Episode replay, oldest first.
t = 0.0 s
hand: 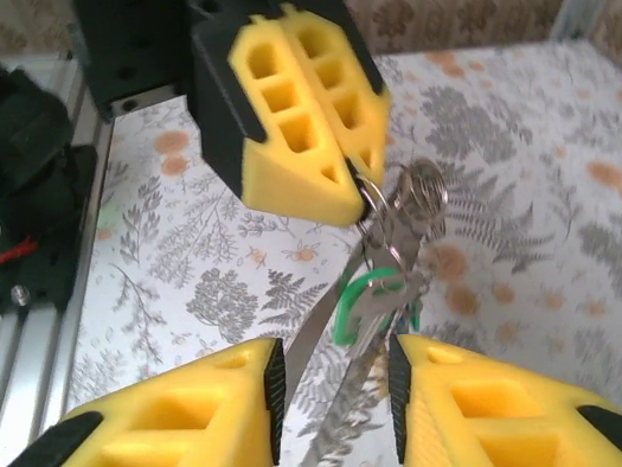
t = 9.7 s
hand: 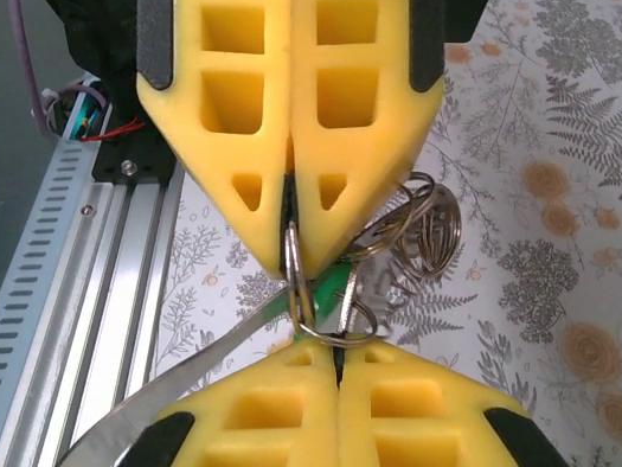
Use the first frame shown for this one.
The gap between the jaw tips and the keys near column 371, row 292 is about 5.2 cm.
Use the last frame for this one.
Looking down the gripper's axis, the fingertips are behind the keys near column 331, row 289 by 0.6 cm.
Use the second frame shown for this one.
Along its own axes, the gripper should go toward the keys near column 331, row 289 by 0.1 cm to the left and 1.3 cm up.
